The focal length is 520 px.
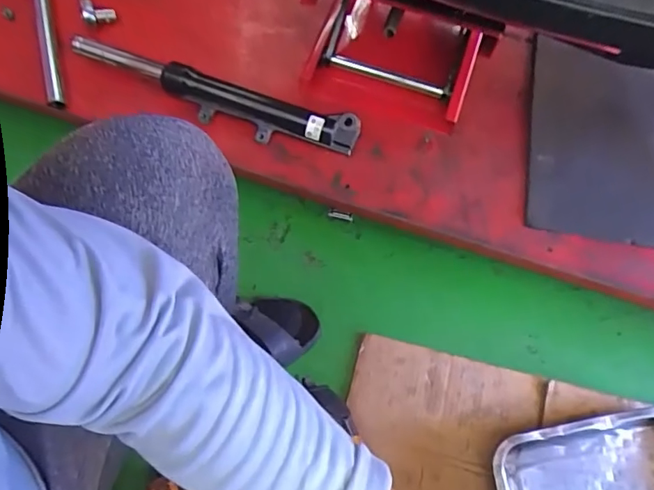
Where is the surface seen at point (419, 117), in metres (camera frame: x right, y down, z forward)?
(0.133, -0.183, 0.743)

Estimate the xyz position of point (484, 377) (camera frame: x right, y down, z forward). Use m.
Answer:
(0.227, 0.192, 0.747)

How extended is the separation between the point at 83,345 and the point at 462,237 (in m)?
0.51

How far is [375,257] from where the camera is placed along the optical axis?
0.81 m

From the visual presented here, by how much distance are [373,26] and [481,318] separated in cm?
53.7

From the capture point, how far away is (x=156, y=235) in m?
0.34

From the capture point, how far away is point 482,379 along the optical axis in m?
0.75

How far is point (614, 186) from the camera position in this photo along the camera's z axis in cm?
72.5

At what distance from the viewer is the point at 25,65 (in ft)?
2.47

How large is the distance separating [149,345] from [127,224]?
0.295ft

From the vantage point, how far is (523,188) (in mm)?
721

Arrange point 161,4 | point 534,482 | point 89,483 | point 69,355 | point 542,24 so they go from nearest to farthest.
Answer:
point 69,355
point 89,483
point 542,24
point 534,482
point 161,4

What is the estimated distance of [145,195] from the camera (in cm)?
32.9

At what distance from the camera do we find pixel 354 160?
72.0 cm

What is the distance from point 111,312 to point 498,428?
24.42 inches

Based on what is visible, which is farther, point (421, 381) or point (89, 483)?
point (421, 381)

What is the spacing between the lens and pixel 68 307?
0.856 ft

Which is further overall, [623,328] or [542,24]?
[623,328]

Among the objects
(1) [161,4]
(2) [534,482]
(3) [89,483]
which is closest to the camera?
(3) [89,483]

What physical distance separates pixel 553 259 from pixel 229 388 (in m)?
0.53

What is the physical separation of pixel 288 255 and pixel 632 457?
0.57 m

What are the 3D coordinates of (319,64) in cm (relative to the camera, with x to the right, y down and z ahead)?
(-1.1, -26.0, 74.2)
